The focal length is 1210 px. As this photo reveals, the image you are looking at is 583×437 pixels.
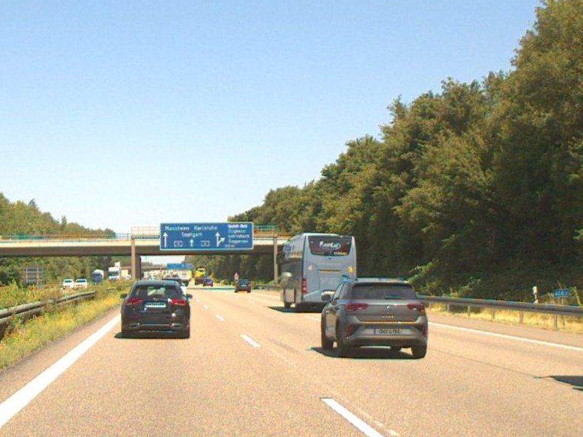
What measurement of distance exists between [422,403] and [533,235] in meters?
47.0

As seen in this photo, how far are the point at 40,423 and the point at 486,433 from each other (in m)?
4.62

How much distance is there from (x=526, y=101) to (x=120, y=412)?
150 ft

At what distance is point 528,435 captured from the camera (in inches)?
484

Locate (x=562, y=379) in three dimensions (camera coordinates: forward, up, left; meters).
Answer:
(19.38, -2.44, -4.28)

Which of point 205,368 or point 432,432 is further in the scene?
point 205,368

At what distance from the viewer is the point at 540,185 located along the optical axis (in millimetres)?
60311

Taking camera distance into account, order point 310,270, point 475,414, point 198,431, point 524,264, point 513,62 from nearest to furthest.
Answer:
point 198,431
point 475,414
point 310,270
point 524,264
point 513,62

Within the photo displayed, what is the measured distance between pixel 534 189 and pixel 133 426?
4958 cm

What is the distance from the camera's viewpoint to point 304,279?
178 ft

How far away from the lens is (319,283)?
5440 centimetres

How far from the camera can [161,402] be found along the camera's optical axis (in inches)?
582

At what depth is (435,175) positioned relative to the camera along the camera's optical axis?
78.0m

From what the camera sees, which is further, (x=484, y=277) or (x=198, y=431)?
(x=484, y=277)

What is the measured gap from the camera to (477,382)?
732 inches

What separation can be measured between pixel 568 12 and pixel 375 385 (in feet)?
137

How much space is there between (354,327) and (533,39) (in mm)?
37873

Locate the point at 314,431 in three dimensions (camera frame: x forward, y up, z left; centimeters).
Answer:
(1231, -208, -24)

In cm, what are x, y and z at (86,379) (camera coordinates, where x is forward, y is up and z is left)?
(1789, -232, 308)

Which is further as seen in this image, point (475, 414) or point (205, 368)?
point (205, 368)

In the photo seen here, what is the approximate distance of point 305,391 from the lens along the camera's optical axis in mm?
16614

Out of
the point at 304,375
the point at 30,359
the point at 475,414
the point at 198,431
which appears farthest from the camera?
the point at 30,359

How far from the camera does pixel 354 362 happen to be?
892 inches
